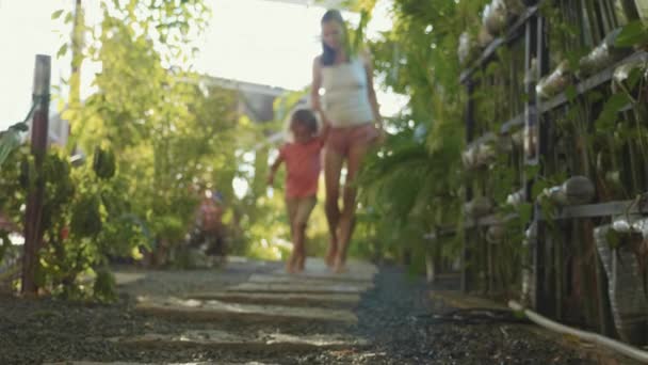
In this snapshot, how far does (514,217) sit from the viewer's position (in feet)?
7.75

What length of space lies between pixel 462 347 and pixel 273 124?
6577mm

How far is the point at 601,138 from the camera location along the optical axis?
1688 mm

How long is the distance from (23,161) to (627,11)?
6.20 ft

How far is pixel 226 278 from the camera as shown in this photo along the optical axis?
4.57m

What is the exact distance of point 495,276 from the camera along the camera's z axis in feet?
9.26

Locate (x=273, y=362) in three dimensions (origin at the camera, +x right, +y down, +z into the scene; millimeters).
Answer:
(-112, 396, 1645)

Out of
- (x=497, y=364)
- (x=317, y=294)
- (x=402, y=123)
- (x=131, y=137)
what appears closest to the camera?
(x=497, y=364)

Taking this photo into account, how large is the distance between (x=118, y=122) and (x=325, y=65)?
164cm

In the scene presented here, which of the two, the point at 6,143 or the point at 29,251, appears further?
the point at 29,251

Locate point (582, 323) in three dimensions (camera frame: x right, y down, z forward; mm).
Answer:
(665, 363, 1921)

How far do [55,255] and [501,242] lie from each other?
5.18 feet

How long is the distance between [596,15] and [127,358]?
132cm

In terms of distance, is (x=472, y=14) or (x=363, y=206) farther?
(x=363, y=206)

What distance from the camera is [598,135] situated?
1.69 meters

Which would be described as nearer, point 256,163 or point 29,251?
point 29,251

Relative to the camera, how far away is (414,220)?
331cm

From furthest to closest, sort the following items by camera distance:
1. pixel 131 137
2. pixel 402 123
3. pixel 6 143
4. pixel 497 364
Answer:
pixel 402 123 → pixel 131 137 → pixel 6 143 → pixel 497 364

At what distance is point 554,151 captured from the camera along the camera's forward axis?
2.07 meters

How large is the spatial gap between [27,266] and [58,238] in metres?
0.14

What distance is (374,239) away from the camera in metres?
7.61

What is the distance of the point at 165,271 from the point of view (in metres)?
5.20

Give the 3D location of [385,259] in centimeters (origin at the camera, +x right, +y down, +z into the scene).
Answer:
(63, 79, 766)
